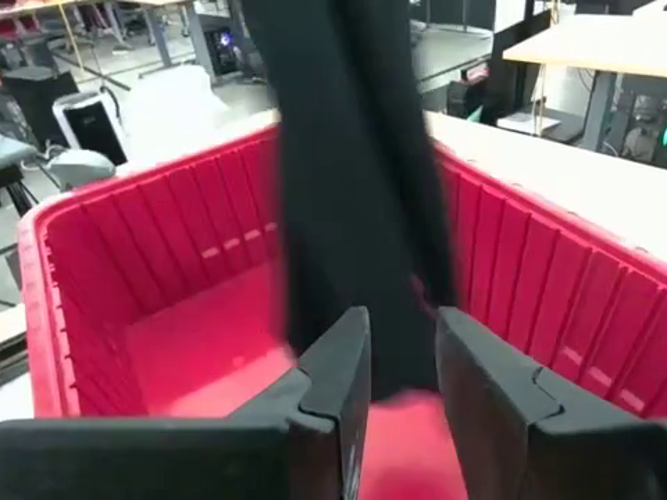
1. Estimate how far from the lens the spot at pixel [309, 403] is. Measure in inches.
around 2.5 in
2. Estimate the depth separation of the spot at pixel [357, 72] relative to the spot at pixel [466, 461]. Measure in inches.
around 2.8 in
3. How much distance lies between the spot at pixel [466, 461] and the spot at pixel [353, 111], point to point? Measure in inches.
around 4.5 in
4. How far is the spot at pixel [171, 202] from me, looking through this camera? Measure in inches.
around 20.7 in
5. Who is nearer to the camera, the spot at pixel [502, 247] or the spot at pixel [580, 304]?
the spot at pixel [580, 304]
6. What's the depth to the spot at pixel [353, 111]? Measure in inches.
around 6.1 in
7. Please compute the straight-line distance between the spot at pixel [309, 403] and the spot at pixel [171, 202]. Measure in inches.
around 19.8 in
